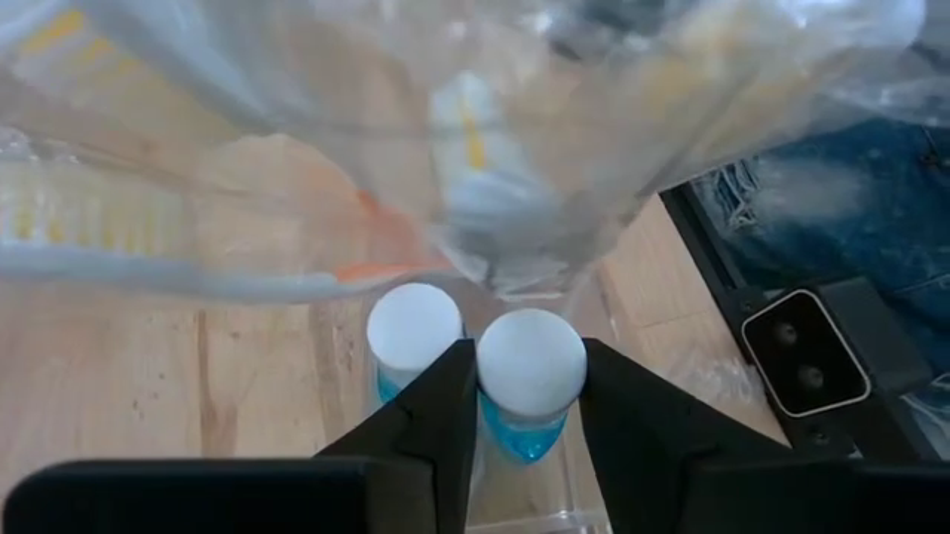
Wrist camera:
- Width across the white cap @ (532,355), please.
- approx. 2.2 cm
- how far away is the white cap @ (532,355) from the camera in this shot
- approx. 9.6 cm
